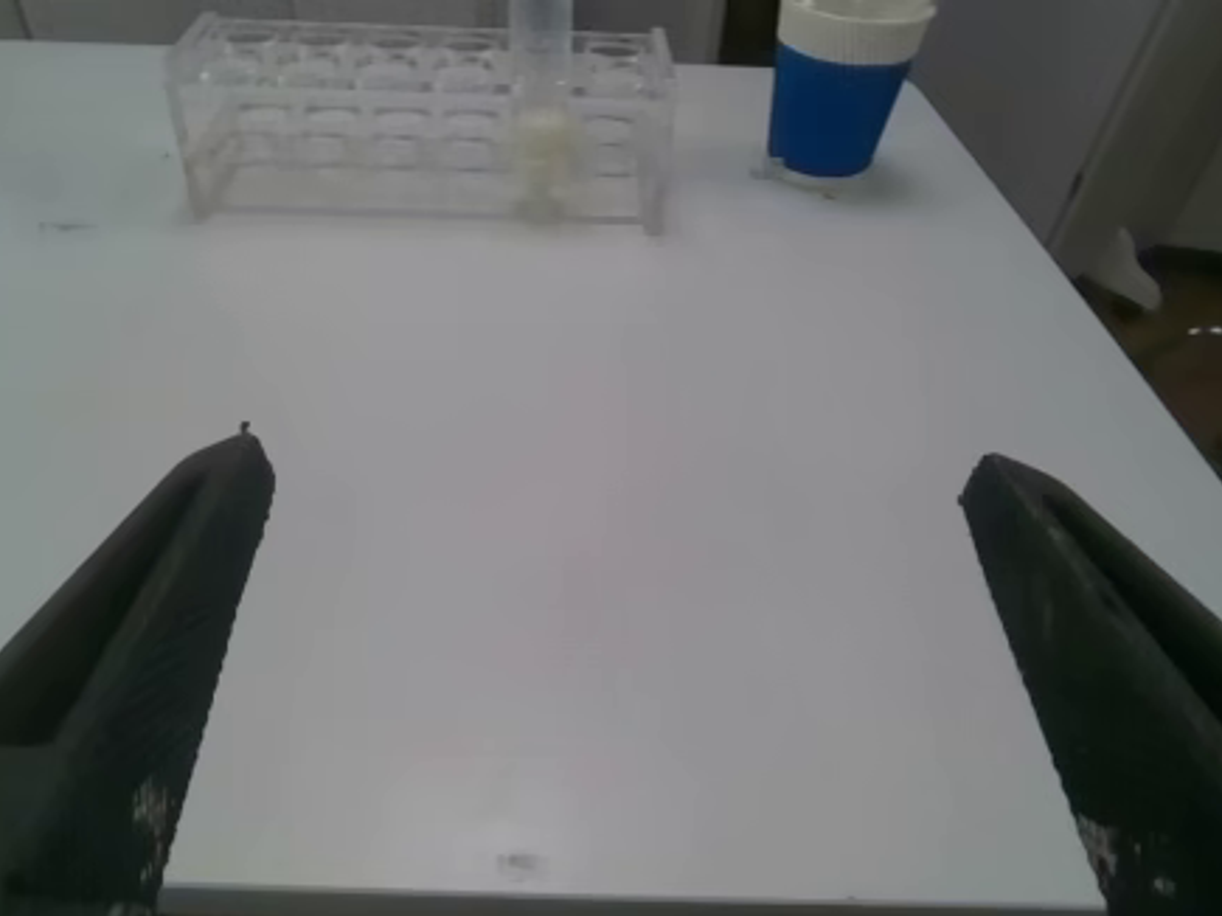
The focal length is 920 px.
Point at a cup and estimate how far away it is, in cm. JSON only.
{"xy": [849, 40], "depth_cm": 44.6}
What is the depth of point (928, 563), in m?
0.31
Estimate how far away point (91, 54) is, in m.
0.61
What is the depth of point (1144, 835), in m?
0.08
